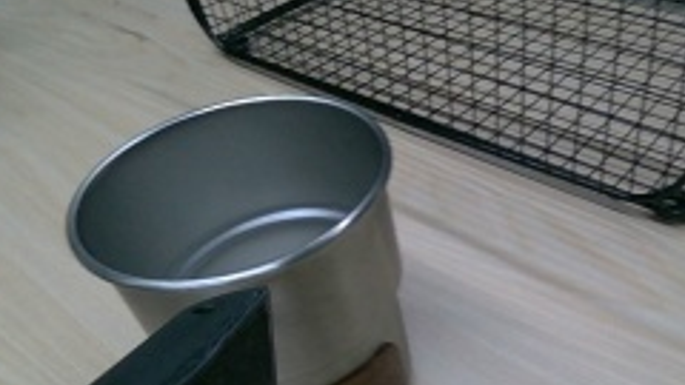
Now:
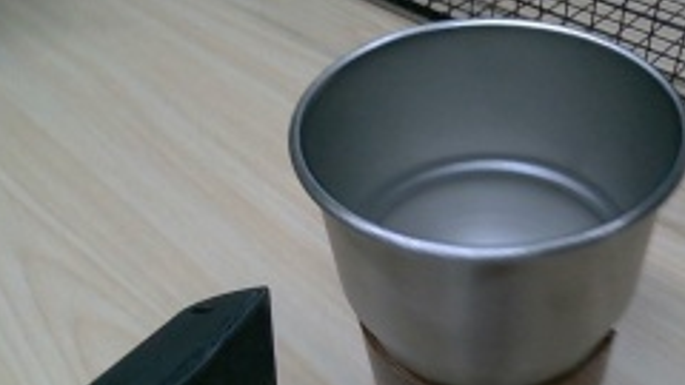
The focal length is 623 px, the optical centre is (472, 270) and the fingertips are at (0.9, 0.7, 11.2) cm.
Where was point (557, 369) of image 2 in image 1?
[345, 370]
